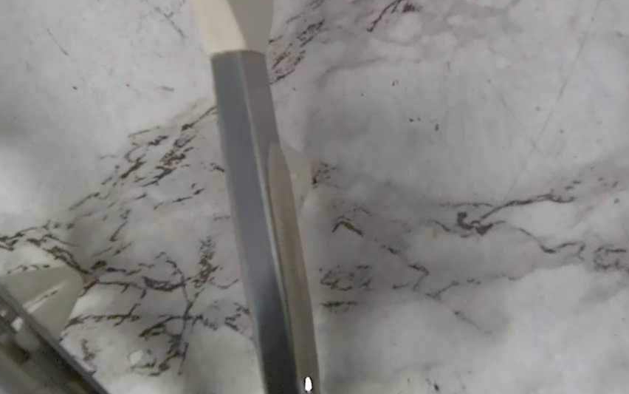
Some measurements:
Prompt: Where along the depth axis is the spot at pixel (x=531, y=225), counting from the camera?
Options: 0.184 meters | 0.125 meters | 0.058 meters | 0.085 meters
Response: 0.125 meters

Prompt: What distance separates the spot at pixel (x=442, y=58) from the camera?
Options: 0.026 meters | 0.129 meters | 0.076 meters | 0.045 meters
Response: 0.129 meters

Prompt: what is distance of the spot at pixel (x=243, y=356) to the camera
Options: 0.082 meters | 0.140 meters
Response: 0.140 meters

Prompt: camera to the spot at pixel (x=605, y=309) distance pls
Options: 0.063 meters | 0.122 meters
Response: 0.122 meters

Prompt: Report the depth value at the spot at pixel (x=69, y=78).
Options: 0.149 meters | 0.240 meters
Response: 0.149 meters

